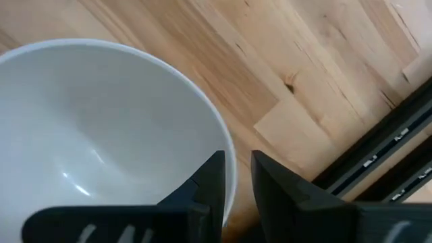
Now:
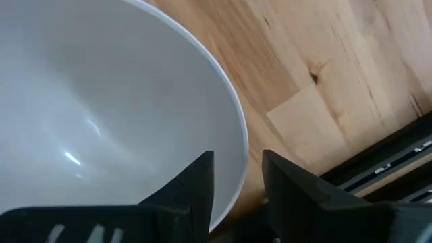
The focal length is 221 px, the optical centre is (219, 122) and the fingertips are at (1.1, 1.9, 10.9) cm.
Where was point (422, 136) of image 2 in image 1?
[398, 124]
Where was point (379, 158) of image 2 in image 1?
[363, 152]
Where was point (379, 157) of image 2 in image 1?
[364, 151]
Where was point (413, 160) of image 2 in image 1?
[396, 148]
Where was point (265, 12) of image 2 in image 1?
[236, 39]
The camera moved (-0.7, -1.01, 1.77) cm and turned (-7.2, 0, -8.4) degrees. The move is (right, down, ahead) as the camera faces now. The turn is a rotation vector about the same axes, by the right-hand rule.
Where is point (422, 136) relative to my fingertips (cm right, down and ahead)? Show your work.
In image 1: (398, 124)
Lens distortion: small
With the camera's turn undone = (398, 124) rotated by (7.2, 0, 8.4) degrees = (398, 122)
Shift in x = 398 - 422 = -24 px
Pixels from centre = 398 - 219 = 179 px
Depth = (focal length * move right - pixels from centre * move ahead) / shift = (221 * (-0.7) - 179 * 1.77) / (-24) = (-154.7 - 316.83) / (-24) = -471.53 / (-24) = 19.6 cm
Right of the camera ≈ 18.2 cm
Down from the camera ≈ 1.2 cm
From the fingertips = (right, down, depth) - fingertips = (18.2, 1.2, 19.6) - (1.1, 1.9, 10.9) = (17.1, -0.7, 8.7) cm
Between the fingers? no
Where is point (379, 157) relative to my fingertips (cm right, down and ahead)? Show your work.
In image 1: (364, 151)
Lens distortion: small
With the camera's turn undone = (364, 151) rotated by (7.2, 0, 8.4) degrees = (358, 144)
Shift in x = 358 - 379 = -21 px
Pixels from centre = 358 - 219 = 139 px
Depth = (focal length * move right - pixels from centre * move ahead) / shift = (221 * (-0.7) - 139 * 1.77) / (-21) = (-154.7 - 246.03) / (-21) = -400.73 / (-21) = 19.1 cm
Right of the camera = (x - centre x) * depth / focal length = (379 - 219) * 19.1 / 221 = 13.8 cm
Down from the camera = (y - centre y) * depth / focal length = (157 - 122) * 19.1 / 221 = 3.0 cm
From the fingertips = (right, down, depth) - fingertips = (13.8, 3.0, 19.1) - (1.1, 1.9, 10.9) = (12.7, 1.1, 8.2) cm
Between the fingers? no
